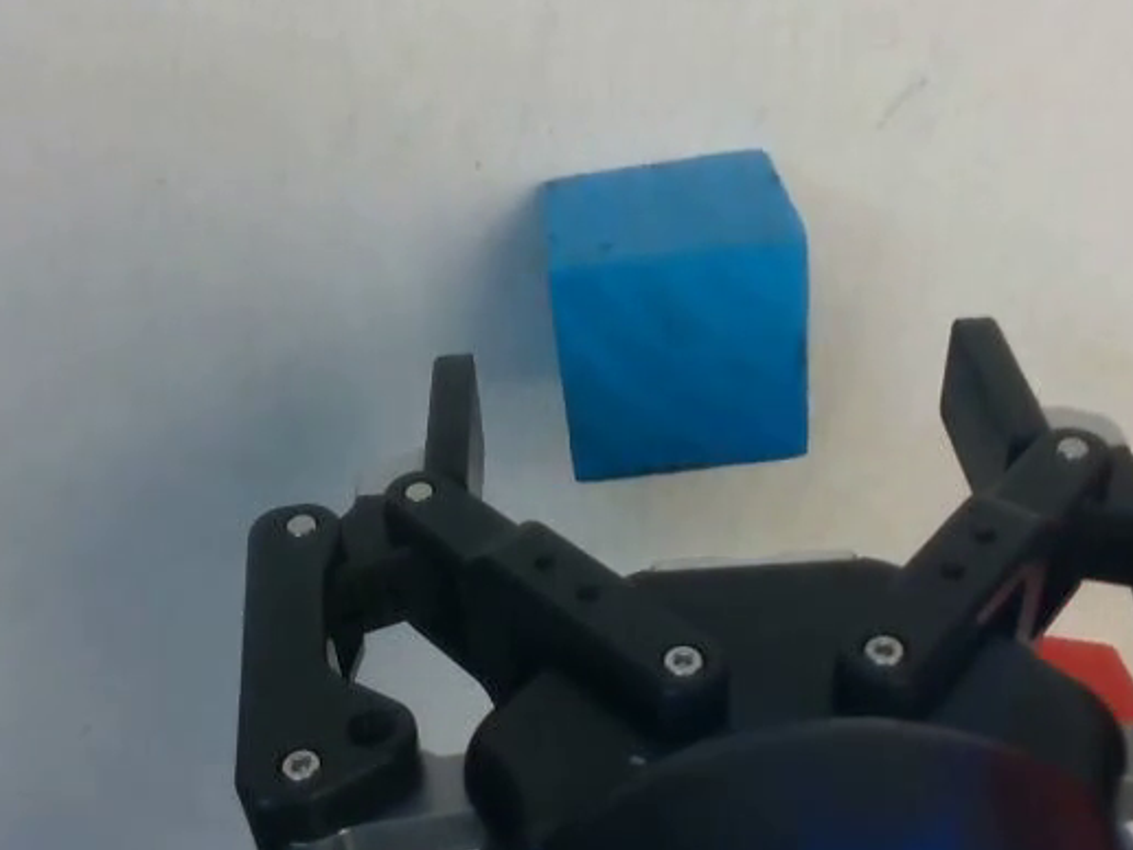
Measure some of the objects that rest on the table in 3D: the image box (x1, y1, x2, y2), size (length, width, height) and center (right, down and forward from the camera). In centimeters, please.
blue cube: [541, 151, 809, 480]; [4.9, 4.8, 5.3]; [2.2, -2.5, 29.1] cm

